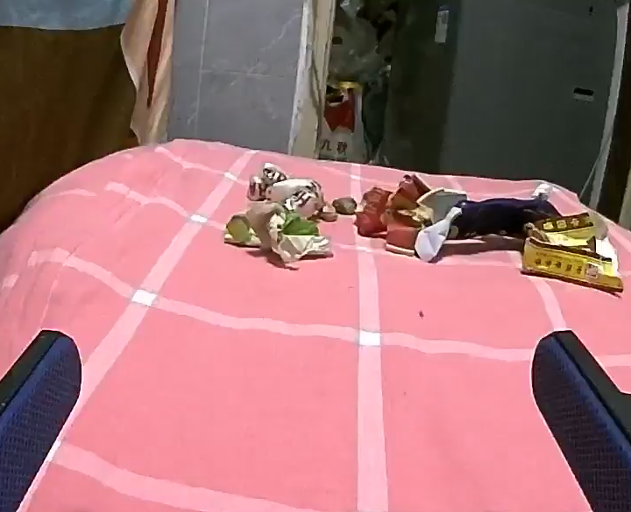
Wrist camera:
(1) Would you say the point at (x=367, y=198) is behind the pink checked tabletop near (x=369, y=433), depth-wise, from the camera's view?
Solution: Yes
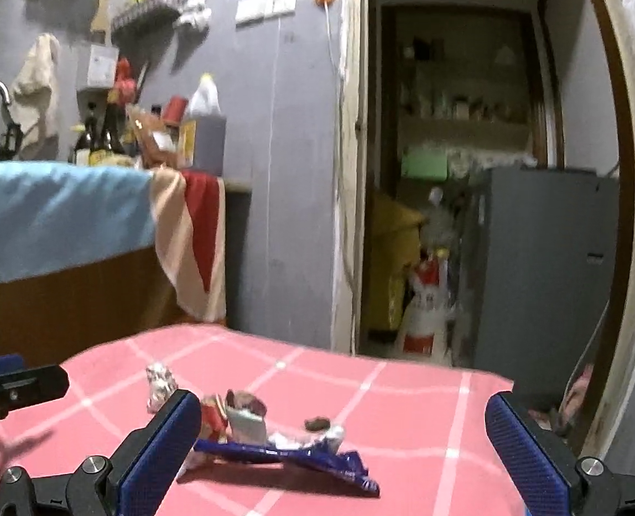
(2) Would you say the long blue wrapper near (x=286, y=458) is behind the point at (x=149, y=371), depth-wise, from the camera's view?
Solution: No
